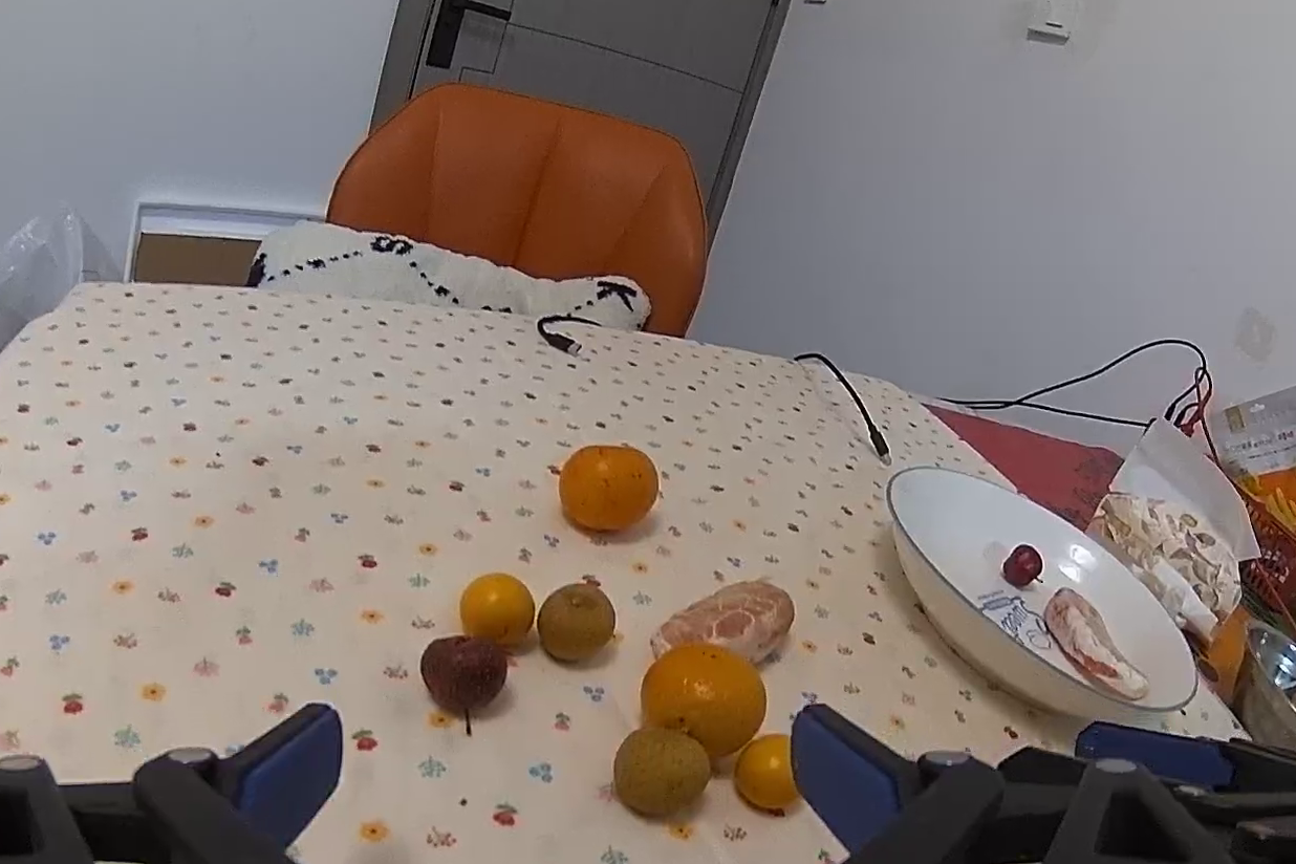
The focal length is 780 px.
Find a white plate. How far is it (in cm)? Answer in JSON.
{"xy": [960, 526], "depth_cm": 42.3}
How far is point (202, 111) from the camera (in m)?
1.34
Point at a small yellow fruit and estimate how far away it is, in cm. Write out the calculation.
Location: (495, 607)
Edge pixels: (462, 595), (532, 620)
Apparent span = sqrt((532 - 462)**2 + (620 - 595)**2) = 74 px
Physical span ~ 2.5 cm
Depth = focal length * physical span / apparent span = 780 * 2.5 / 74 = 26.4 cm
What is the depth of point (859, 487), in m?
0.47
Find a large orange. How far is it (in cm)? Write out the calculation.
Location: (606, 484)
Edge pixels: (559, 488), (657, 488)
Apparent span = 657 - 559 = 98 px
Physical span ~ 4.2 cm
Depth = focal length * physical span / apparent span = 780 * 4.2 / 98 = 33.4 cm
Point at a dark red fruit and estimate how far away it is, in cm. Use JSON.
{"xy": [1026, 564], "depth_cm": 39.6}
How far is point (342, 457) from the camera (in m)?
0.34
